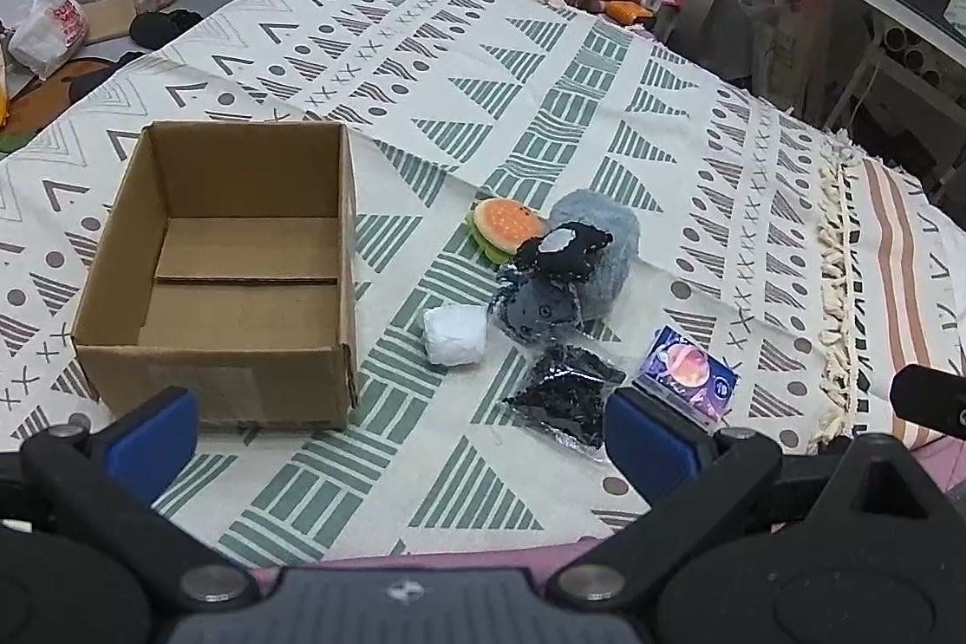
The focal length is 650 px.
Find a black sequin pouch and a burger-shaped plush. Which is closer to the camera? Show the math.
Black sequin pouch: at (562, 394), depth ≈ 38.9 cm
Burger-shaped plush: at (505, 224), depth ≈ 47.7 cm
Comparison: 38.9 < 47.7
Closer: black sequin pouch
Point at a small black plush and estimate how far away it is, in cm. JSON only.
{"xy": [562, 251], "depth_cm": 39.6}
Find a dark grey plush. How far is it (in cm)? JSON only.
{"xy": [536, 308], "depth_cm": 41.5}
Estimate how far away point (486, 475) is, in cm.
36.8
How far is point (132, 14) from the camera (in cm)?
144.0
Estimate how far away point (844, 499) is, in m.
0.068
